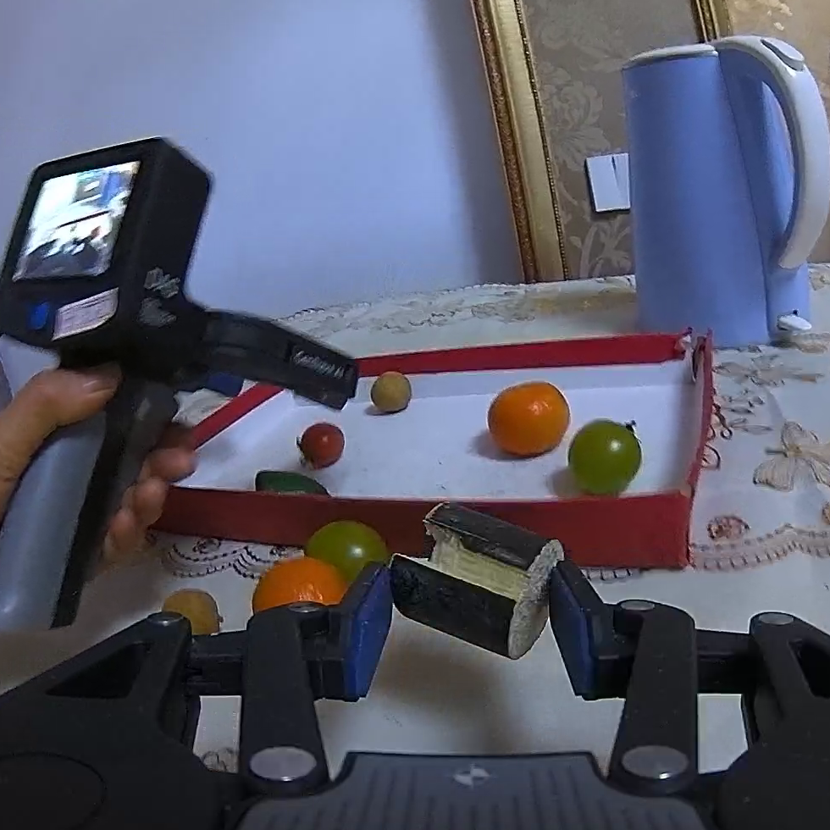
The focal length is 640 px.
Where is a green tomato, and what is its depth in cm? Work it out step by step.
Position in the image: (605, 451)
Endpoints: (568, 457), (641, 457)
Span in pixels = 641 - 568 = 73 px
Physical span ≈ 3.4 cm
Distance = focal length × physical span / span in pixels = 640 × 3.4 / 73 = 29.8 cm
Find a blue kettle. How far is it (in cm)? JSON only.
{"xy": [728, 126], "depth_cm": 39.1}
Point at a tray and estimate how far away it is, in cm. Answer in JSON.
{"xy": [403, 462], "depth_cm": 37.0}
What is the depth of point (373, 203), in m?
1.066
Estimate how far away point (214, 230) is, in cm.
109.9
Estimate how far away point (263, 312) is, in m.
1.154
